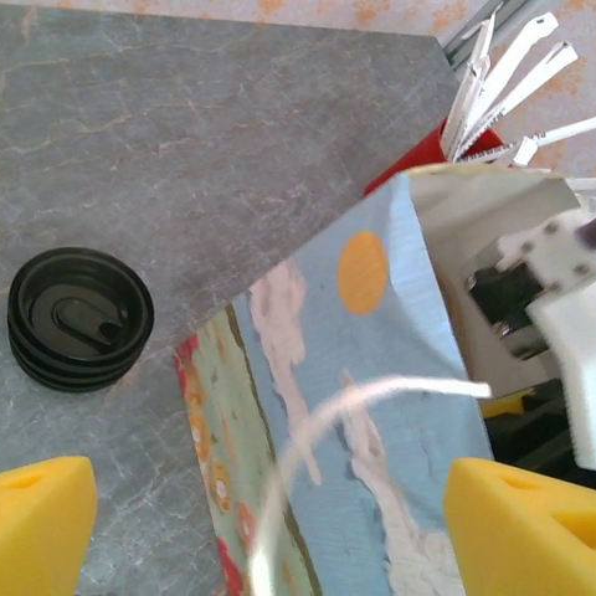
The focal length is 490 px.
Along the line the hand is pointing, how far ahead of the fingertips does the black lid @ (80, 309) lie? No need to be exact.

about 9in

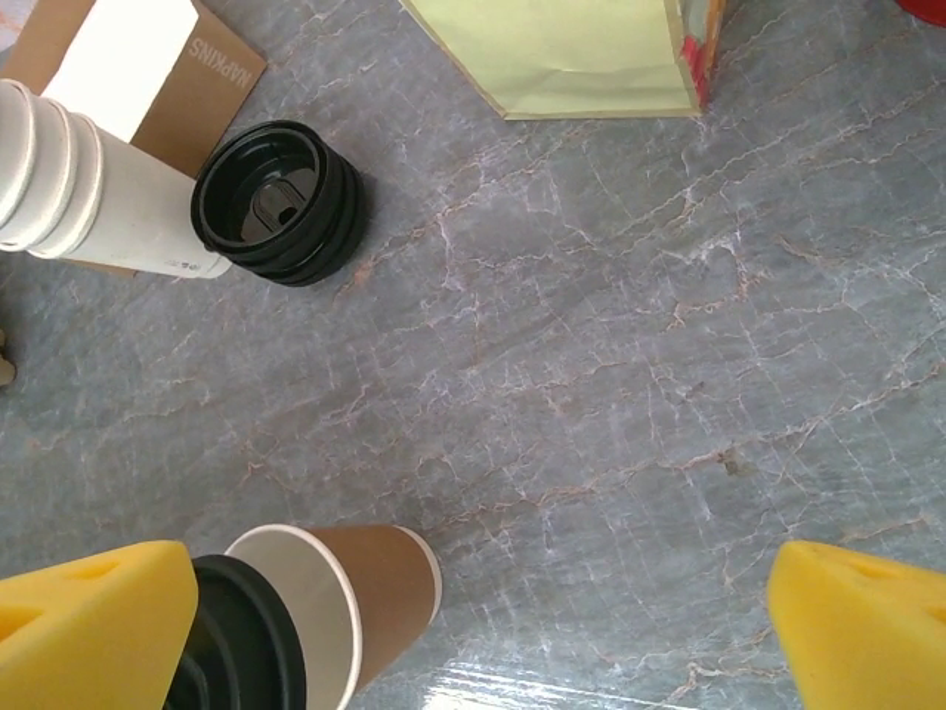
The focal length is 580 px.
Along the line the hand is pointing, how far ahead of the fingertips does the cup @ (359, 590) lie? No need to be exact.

about 4in

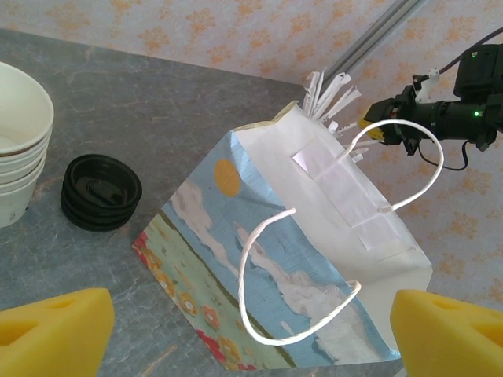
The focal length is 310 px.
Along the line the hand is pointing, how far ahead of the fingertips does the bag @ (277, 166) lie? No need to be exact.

about 10in

